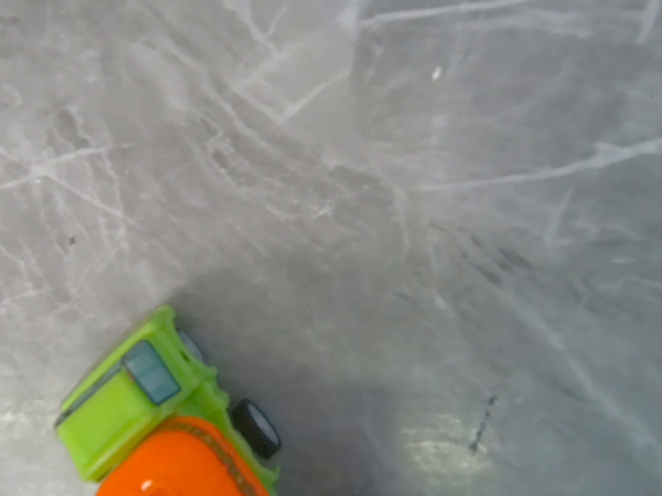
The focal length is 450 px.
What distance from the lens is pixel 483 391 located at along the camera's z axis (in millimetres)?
110

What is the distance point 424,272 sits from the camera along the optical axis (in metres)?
0.111

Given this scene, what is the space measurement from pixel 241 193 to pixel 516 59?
2.78 inches

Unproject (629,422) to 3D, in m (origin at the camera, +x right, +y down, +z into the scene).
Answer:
(0.066, 0.037, 0.114)

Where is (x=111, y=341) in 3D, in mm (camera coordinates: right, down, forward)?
(-53, 21, 101)

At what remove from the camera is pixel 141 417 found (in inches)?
2.88

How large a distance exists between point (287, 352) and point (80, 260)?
54 mm

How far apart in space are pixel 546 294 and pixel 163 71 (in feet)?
0.337

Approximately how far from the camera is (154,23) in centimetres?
10.8

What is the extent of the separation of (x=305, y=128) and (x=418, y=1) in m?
0.038

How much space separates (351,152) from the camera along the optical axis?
0.364 feet

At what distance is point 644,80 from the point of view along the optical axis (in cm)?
12.0

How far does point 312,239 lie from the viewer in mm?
108

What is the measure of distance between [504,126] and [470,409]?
0.203 feet

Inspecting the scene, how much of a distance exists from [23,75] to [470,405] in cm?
13.0

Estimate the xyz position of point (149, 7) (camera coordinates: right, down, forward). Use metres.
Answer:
(-0.045, -0.054, 0.108)

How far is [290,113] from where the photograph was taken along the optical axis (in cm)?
11.0

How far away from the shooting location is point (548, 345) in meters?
0.113
